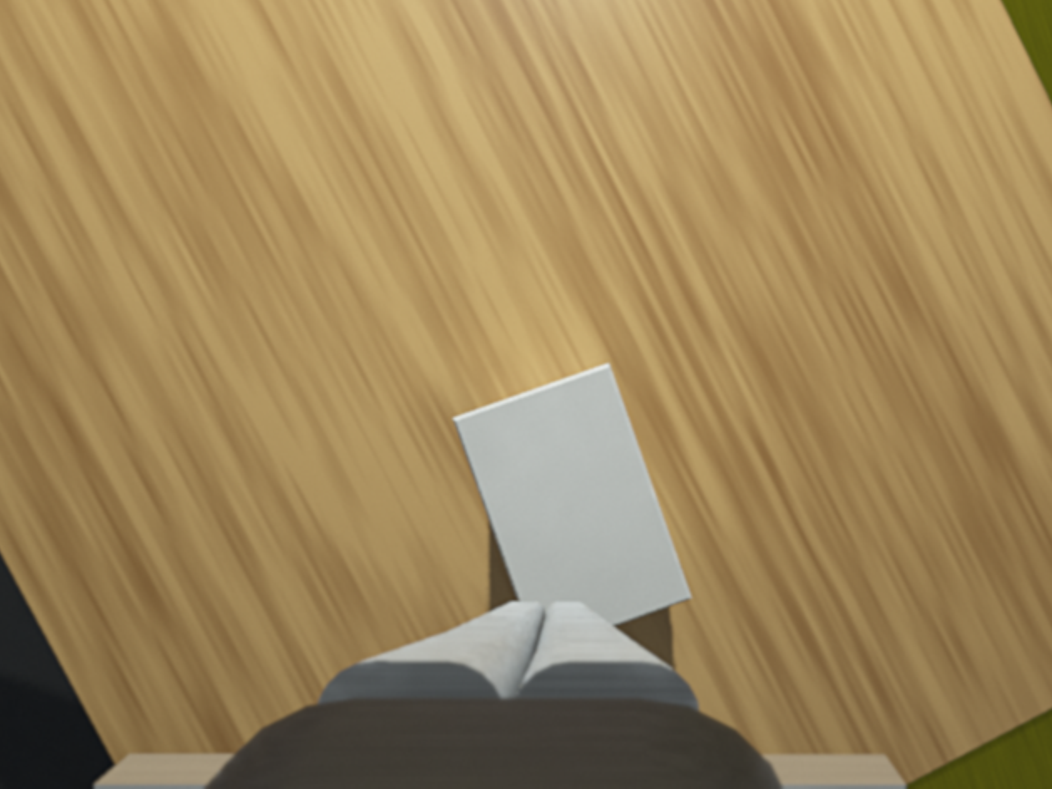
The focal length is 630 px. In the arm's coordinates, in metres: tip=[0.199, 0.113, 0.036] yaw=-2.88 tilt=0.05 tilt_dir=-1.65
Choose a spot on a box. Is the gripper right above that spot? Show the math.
Box: pixel (572, 498)
Spot straight below the gripper: (558, 547)
Error right in the image ≈ 0.004 m
Error up in the image ≈ 0.014 m
Image right, in the arm's axes = (cos(yaw), sin(yaw)) = (cos(-2.88), sin(-2.88)) = (-0.966, -0.259)
Image up, in the arm's axes = (-sin(yaw), cos(yaw)) = (0.259, -0.966)
Move = error right × image right + error up × image up = 0.004 × (-0.966, -0.259) + 0.014 × (0.259, -0.966) = (0.000, -0.015) m
Target = tip + move = (0.199, 0.113) + (0.000, -0.015) = (0.199, 0.098) m
Length of the move = √(0.000² + (-0.015)²) = 0.015 m
Lined up (within 0.02 m)? 0.015 < 0.02, so yes
